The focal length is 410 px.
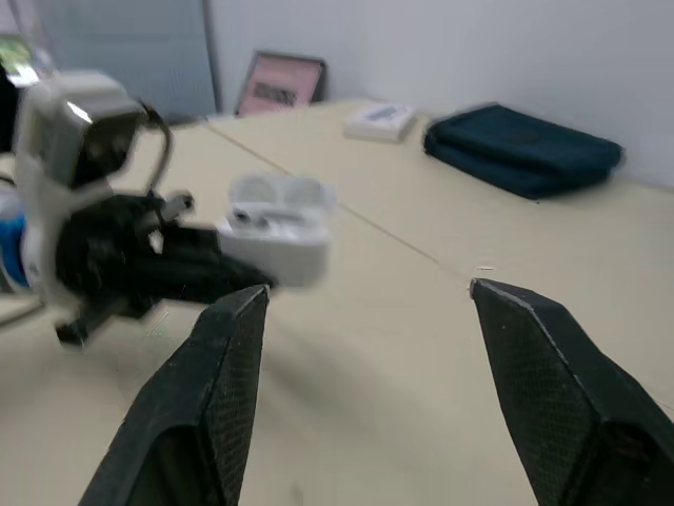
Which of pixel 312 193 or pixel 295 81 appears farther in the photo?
pixel 295 81

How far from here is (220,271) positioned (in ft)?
0.641

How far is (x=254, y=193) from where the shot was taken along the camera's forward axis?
0.663 feet

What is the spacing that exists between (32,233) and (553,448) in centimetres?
22.5

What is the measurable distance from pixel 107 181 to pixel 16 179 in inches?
1.50

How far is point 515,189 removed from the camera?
527mm

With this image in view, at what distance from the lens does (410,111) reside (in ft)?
2.443

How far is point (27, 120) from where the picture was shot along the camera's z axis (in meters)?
0.172

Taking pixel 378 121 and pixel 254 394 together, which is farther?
pixel 378 121

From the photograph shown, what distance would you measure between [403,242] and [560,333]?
0.360 metres

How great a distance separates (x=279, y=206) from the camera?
197 millimetres

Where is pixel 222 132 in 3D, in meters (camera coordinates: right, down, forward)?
(-0.201, -0.213, 0.712)

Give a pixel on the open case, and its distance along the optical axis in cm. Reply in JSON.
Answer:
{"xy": [276, 236], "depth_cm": 18.7}

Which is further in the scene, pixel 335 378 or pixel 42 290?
pixel 335 378

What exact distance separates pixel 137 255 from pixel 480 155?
0.482m

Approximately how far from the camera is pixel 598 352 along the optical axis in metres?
0.066

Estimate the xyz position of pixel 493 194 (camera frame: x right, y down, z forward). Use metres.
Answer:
(0.201, -0.078, 0.532)

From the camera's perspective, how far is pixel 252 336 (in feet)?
0.279
